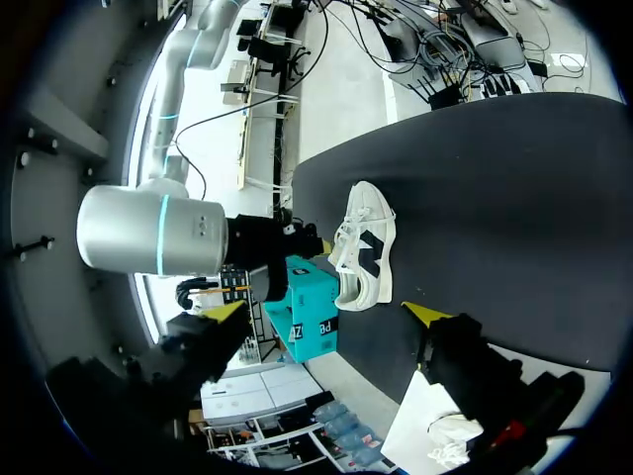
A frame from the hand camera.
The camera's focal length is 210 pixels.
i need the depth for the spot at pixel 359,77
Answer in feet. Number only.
5

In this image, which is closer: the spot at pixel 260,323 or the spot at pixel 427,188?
spot at pixel 427,188

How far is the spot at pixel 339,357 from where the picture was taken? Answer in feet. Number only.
7

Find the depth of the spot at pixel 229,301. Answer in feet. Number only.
9

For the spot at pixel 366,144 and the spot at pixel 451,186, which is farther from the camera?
spot at pixel 366,144

